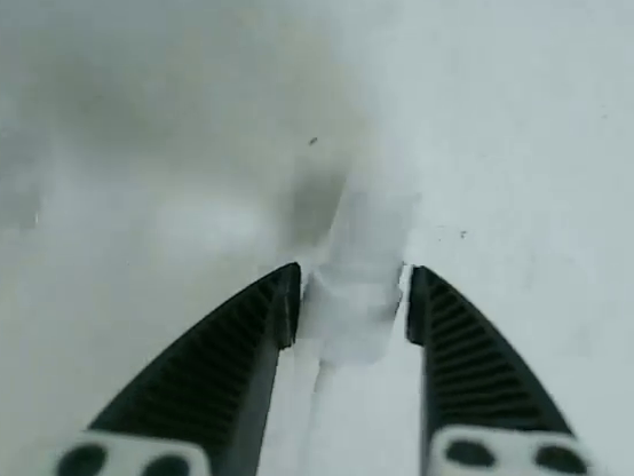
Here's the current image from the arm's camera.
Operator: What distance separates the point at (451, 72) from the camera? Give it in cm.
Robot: The depth is 12.6 cm.
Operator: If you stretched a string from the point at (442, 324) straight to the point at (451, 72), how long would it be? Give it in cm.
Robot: Roughly 6.2 cm in a straight line.
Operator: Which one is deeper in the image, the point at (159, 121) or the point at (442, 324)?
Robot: The point at (159, 121) is the more distant one.
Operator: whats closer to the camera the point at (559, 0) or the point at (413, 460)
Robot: Going with the point at (559, 0).
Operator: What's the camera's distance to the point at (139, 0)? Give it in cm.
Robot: Somewhere near 12.4 cm.
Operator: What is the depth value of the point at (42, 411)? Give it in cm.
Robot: 19.3 cm.
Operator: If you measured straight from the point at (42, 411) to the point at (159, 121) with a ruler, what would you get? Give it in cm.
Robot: Estimated: 12.3 cm.
